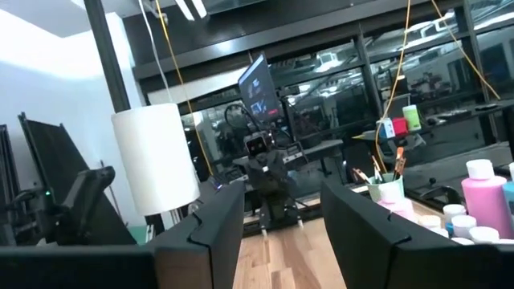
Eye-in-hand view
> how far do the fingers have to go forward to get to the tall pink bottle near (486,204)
0.205 m.
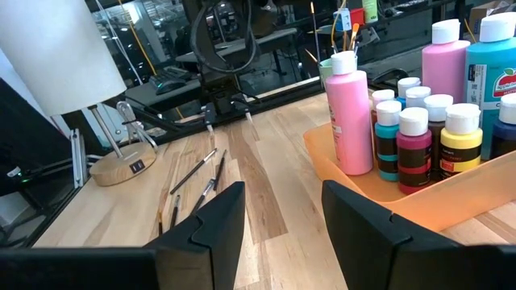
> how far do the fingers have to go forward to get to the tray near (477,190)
0.112 m.
